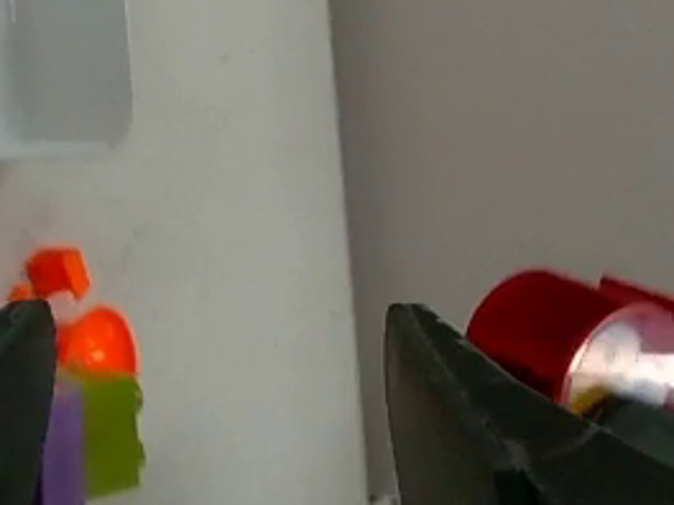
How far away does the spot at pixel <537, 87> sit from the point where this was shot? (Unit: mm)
Roughly 664 mm
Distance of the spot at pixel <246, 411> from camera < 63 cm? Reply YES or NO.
YES
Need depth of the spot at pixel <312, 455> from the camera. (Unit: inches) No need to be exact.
Roughly 23 in
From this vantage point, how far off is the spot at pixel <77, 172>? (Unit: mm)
Roughly 358 mm
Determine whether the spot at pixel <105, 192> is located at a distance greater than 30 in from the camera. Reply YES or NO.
NO
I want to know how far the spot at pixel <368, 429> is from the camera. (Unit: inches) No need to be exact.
Roughly 28 in
